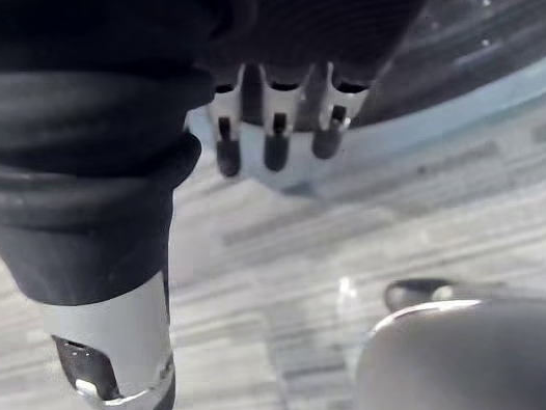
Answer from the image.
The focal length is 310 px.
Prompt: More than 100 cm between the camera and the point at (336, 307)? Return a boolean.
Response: false

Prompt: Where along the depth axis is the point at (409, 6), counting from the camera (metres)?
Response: 0.064

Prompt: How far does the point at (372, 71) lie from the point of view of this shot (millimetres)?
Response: 84

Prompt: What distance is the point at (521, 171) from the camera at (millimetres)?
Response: 493

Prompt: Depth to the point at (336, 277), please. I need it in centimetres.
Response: 57.4

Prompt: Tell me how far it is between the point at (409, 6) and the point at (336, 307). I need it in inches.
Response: 22.0

